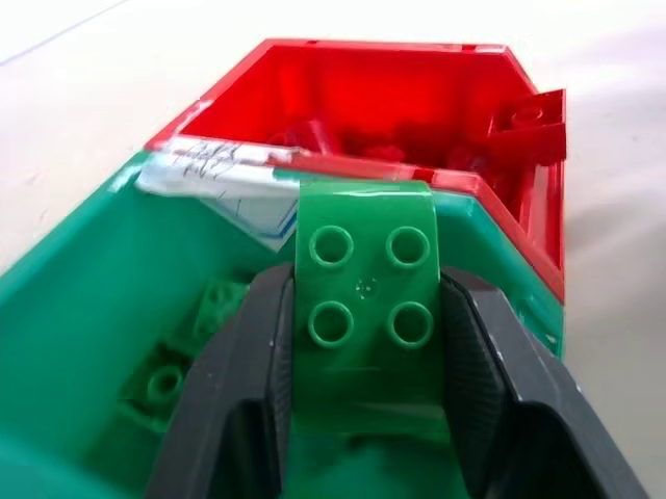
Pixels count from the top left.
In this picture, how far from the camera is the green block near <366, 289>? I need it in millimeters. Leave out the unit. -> 83
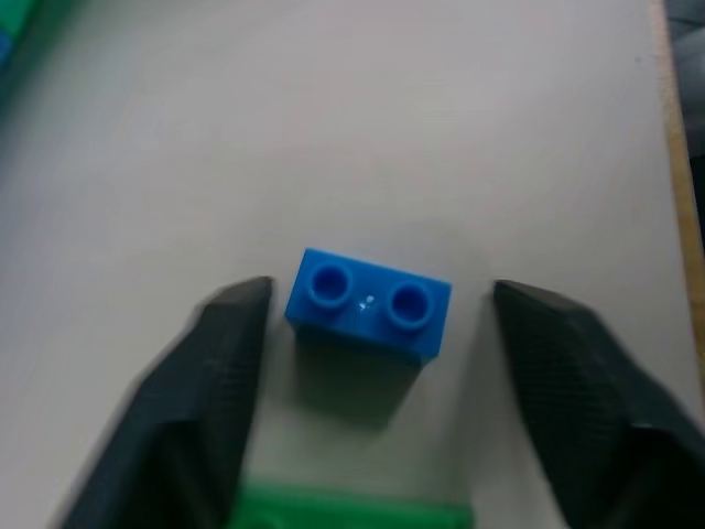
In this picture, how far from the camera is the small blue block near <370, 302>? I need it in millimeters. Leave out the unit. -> 88
